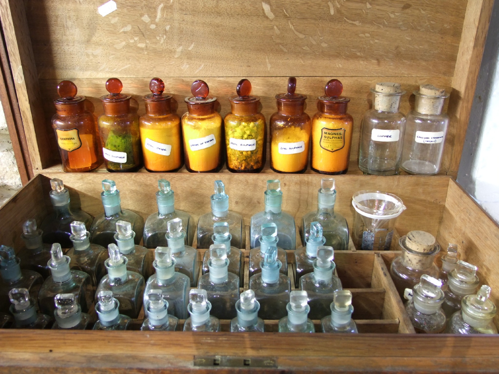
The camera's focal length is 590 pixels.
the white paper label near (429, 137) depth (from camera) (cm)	95
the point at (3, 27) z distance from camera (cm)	93
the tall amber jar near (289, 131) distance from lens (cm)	95
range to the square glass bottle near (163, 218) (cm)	93
